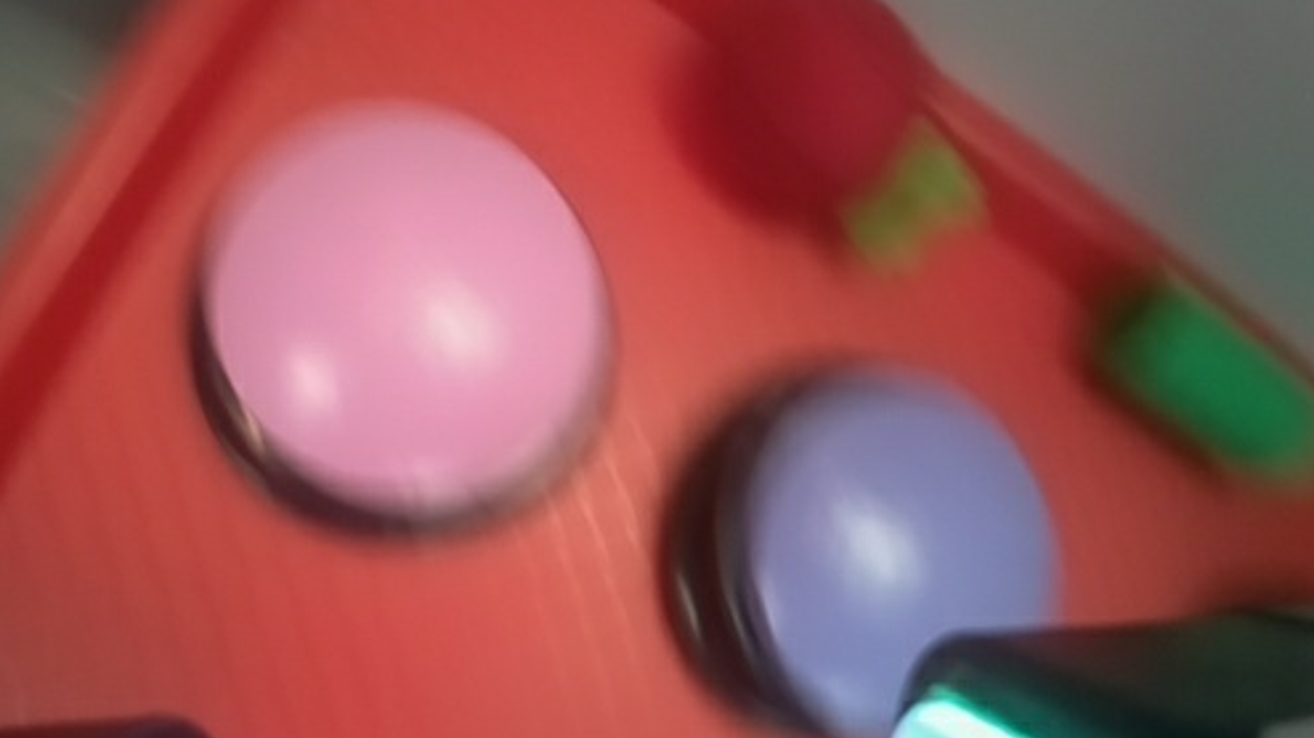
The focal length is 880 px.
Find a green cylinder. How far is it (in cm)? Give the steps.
Location: (1211, 378)
Edges: (1186, 443), (1261, 343)
Span in pixels = sqrt((1261 - 1186)^2 + (443 - 343)^2) = 125 px
Actual span ≈ 3.1 cm
Depth = focal length * actual span / span in pixels = 880 * 3.1 / 125 = 21.8 cm
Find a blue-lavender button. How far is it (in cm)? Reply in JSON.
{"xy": [893, 540], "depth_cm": 17.5}
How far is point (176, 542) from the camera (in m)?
0.177
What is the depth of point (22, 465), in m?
0.171
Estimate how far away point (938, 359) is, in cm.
22.2
